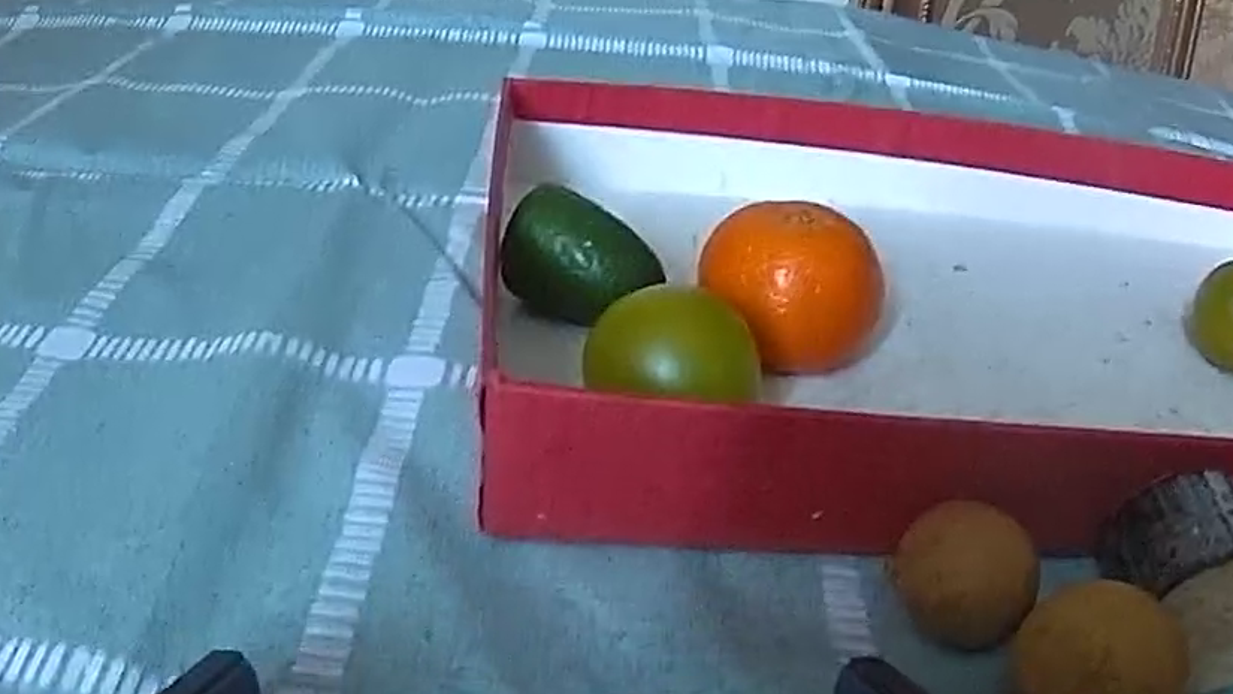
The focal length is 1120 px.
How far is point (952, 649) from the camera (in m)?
0.186
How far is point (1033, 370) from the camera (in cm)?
27.6
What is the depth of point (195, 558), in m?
0.194
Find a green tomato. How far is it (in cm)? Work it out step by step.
Location: (683, 343)
Opposite edges: (588, 333), (755, 349)
Size in the image = √((755 − 588)² + (349 − 333)²) = 168 px
Real size ≈ 3.3 cm
Depth = focal length × real size ÷ size in the image = 1120 × 3.3 ÷ 168 = 22.0 cm
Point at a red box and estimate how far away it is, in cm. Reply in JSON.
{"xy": [1099, 235], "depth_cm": 36.2}
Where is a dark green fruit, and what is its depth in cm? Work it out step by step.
Location: (567, 255)
Opposite edges: (544, 316), (609, 213)
Size in the image = √((609 − 544)² + (316 − 213)²) = 122 px
Real size ≈ 2.9 cm
Depth = focal length × real size ÷ size in the image = 1120 × 2.9 ÷ 122 = 26.6 cm
